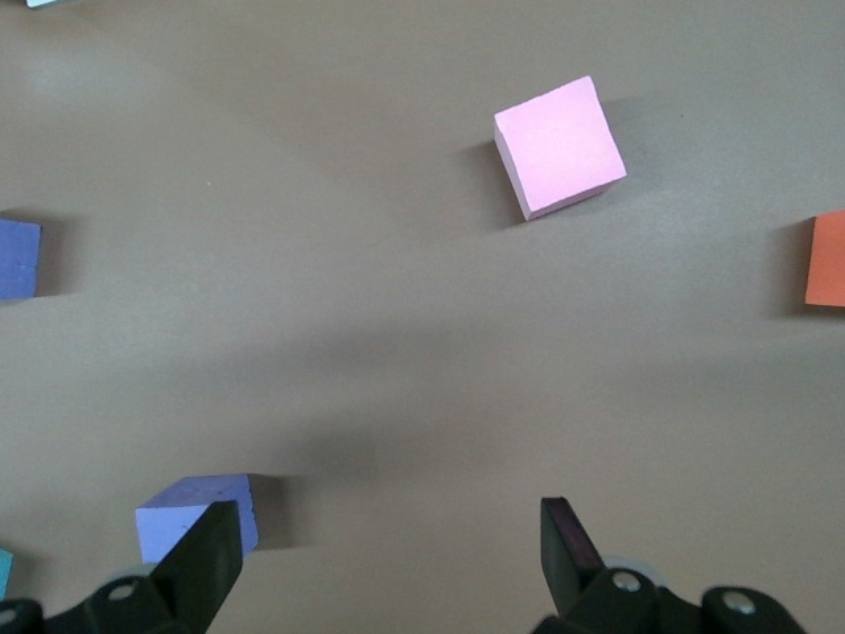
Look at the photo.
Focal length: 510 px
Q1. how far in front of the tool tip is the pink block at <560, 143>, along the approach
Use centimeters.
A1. approx. 15.4 centimeters

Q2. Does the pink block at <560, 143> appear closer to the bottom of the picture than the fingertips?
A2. no

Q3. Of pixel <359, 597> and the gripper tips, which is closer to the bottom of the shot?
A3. pixel <359, 597>

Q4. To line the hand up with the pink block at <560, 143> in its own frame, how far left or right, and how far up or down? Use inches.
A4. right 3.6 inches / up 5.8 inches

